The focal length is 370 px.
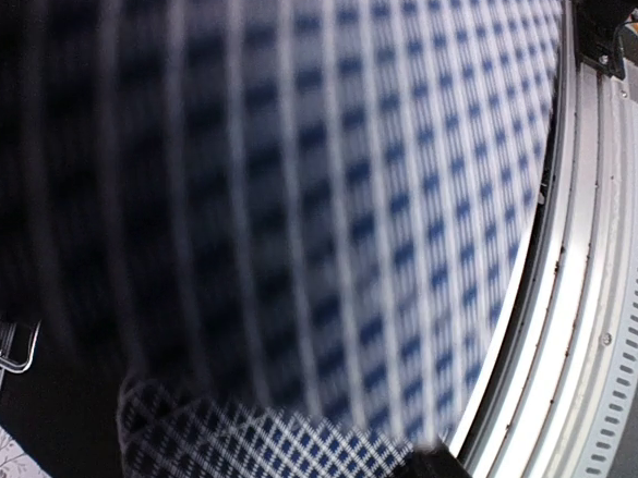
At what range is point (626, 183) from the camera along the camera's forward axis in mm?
270

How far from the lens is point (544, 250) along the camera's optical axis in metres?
0.260

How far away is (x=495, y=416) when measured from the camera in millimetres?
228

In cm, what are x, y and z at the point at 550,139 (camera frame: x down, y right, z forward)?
(-9.4, 22.0, 29.9)

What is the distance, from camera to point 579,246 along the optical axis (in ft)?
0.843

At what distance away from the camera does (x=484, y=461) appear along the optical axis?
218 millimetres

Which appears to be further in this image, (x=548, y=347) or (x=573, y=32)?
(x=573, y=32)

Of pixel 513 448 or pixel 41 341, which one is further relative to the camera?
pixel 41 341

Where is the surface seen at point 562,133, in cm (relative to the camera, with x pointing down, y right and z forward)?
(-10.0, 23.1, 29.2)

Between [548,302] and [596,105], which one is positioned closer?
[548,302]

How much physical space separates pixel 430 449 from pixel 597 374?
259mm

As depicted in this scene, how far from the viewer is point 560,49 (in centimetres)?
32.1

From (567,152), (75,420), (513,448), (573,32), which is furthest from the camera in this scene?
(573,32)

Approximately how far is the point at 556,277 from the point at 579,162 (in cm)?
11.5

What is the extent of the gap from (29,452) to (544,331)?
45.2 centimetres

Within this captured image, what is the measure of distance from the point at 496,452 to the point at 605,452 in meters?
0.106

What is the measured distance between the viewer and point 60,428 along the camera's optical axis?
9.28 inches

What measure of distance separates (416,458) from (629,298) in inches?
11.83

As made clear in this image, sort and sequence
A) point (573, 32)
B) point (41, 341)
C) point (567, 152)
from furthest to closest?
point (573, 32) > point (567, 152) > point (41, 341)

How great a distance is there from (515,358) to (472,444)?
0.070 metres

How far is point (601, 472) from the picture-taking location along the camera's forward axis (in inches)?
7.85

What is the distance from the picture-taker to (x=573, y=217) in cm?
26.4

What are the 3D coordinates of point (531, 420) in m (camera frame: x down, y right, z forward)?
(0.135, 0.158, 0.222)
